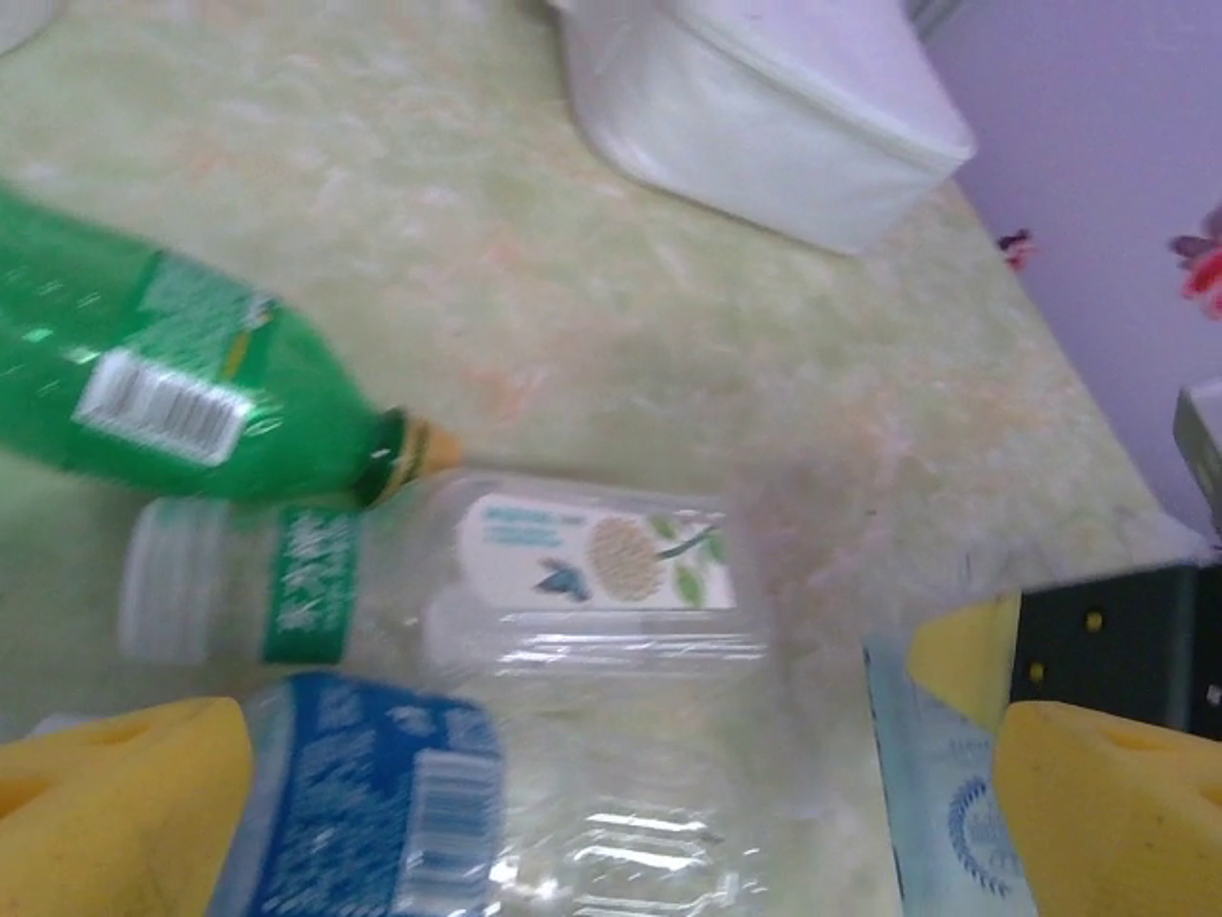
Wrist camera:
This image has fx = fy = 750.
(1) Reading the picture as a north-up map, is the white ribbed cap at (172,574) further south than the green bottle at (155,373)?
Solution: Yes
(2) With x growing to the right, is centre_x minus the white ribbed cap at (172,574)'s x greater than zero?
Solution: Yes
